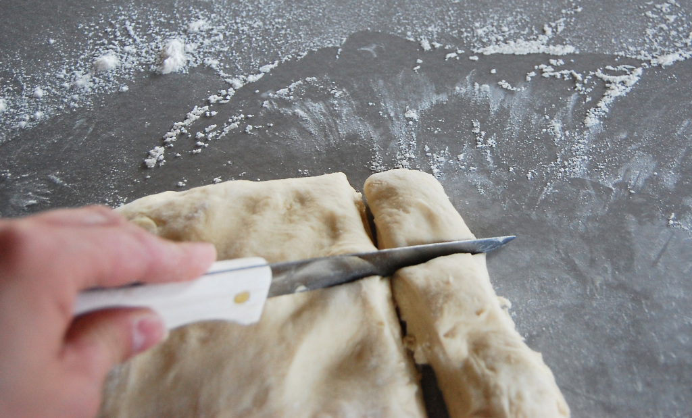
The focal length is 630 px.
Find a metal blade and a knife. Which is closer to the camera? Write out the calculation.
Metal blade: at (367, 264), depth ≈ 30.4 cm
Knife: at (264, 280), depth ≈ 24.4 cm
Comparison: 24.4 < 30.4
Answer: knife
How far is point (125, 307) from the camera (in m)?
0.21
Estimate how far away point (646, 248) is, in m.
0.39
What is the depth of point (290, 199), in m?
0.34
